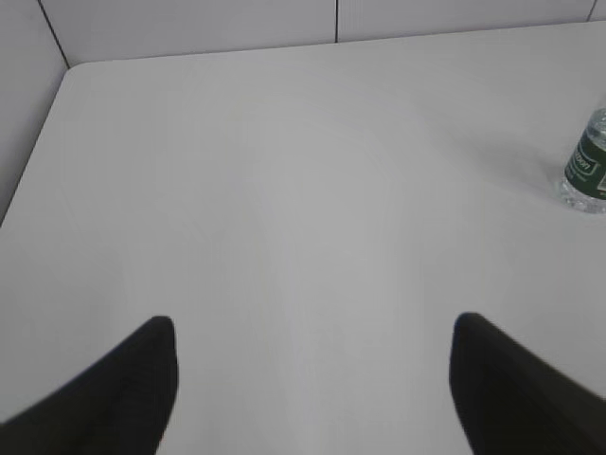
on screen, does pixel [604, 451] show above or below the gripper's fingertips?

Pixel [604, 451] appears below the gripper's fingertips in the image.

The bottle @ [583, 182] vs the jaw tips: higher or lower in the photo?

In the photo, the bottle @ [583, 182] appears higher than the jaw tips.

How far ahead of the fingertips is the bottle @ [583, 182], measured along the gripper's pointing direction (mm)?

Only counting the approach direction, the bottle @ [583, 182] is forward of the fingertip plane by 316 mm.

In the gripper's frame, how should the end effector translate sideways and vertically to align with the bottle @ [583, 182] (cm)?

To line the gripper up with the bottle @ [583, 182] in its own frame, it should move 25.4 cm to the right and 5.4 cm down.

